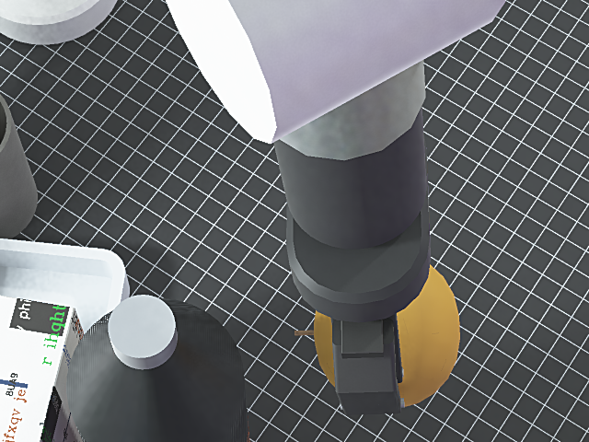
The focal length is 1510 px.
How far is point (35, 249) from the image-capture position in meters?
0.990

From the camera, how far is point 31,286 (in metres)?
1.011

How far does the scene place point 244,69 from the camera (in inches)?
18.97

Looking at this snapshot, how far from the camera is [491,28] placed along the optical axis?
1.100 meters

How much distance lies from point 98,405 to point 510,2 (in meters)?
0.529

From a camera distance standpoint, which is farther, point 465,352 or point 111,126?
point 111,126

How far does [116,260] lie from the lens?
987 mm

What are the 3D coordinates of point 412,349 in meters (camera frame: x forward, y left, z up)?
(0.723, -0.057, -0.062)

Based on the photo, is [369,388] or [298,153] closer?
[298,153]

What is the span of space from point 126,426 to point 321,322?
10.8cm

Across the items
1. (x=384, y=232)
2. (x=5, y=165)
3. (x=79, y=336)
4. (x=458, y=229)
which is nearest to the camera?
(x=384, y=232)

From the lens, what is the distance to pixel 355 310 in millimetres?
620

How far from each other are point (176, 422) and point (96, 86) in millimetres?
423

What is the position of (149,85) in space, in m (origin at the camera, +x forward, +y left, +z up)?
(1.079, 0.104, 0.097)

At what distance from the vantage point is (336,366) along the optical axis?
2.099 ft

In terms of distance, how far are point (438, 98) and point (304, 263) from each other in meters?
0.475

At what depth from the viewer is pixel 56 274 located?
3.329 feet
